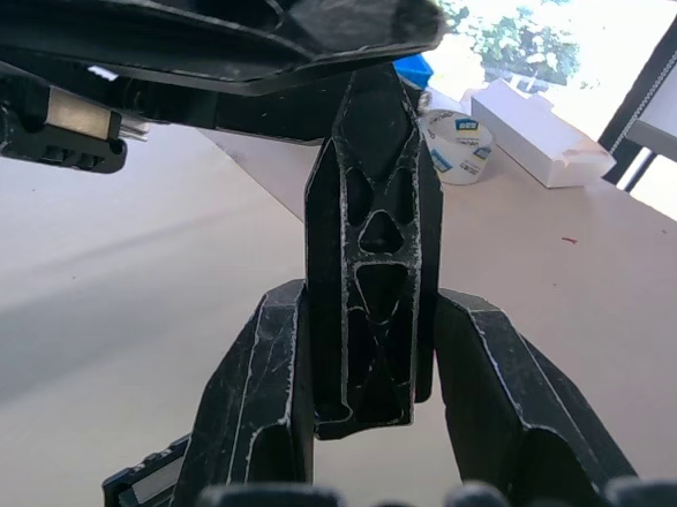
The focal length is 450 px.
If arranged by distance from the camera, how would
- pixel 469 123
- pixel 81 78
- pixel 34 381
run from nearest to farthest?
pixel 81 78 → pixel 34 381 → pixel 469 123

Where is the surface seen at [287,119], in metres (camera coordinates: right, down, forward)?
(-0.013, -0.034, 0.116)

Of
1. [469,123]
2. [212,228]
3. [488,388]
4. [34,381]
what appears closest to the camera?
[488,388]

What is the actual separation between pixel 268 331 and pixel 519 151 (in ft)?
1.550

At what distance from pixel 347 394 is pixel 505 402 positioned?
1.37 inches

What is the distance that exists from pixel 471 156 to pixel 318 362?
1.339ft

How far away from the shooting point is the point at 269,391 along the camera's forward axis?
0.063 meters

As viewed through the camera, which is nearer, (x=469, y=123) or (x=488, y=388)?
(x=488, y=388)

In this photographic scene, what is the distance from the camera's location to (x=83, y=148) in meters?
0.127

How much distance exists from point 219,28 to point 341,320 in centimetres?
5.2

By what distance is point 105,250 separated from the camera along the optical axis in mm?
301

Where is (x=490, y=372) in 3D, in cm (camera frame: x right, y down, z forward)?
(2.2, 1.7, 6.6)

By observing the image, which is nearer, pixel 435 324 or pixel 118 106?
pixel 435 324

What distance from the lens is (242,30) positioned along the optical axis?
64mm

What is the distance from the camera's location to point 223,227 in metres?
0.340

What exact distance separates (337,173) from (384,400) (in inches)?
1.76

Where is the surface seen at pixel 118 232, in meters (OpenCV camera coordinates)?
(-0.153, -0.015, 0.315)

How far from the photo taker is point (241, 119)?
4.71 inches

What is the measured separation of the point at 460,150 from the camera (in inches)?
17.85

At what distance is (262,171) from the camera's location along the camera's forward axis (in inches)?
16.01

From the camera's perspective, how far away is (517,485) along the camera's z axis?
6.0 centimetres

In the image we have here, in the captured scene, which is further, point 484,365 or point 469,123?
point 469,123

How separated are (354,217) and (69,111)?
88 mm
